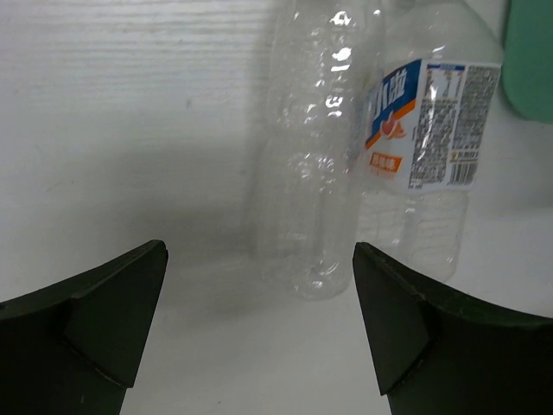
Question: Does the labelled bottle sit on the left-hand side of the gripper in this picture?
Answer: no

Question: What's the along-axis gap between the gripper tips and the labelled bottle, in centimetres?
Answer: 6.5 centimeters

